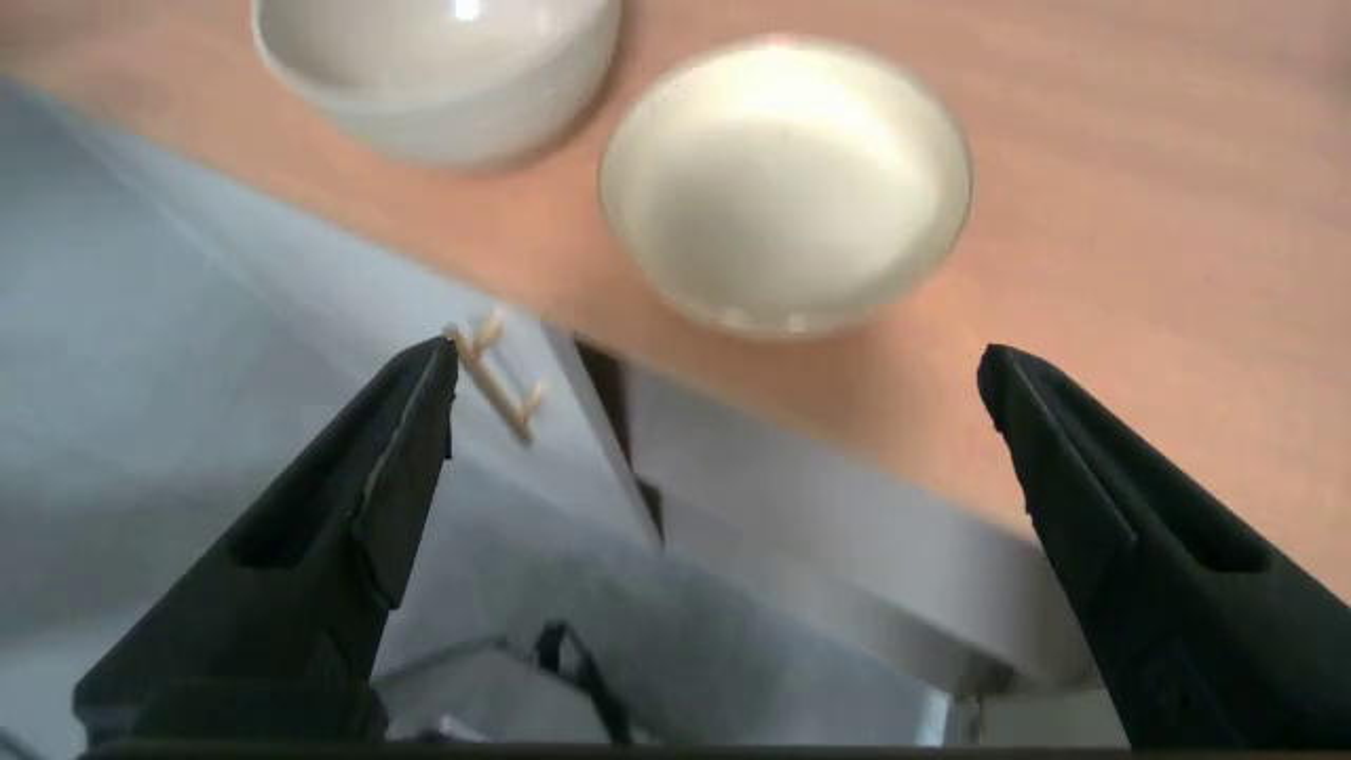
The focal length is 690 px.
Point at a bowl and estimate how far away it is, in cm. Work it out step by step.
Position in the image: (786, 165)
Edge pixels: (657, 286), (917, 80)
Apparent size = √((917 − 657)² + (286 − 80)²) = 332 px
True size ≈ 14.0 cm
Distance from the camera = focal length × true size ÷ apparent size = 690 × 14.0 ÷ 332 = 29.1 cm
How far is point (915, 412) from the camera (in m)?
0.257
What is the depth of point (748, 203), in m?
0.304
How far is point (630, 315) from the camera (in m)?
0.285
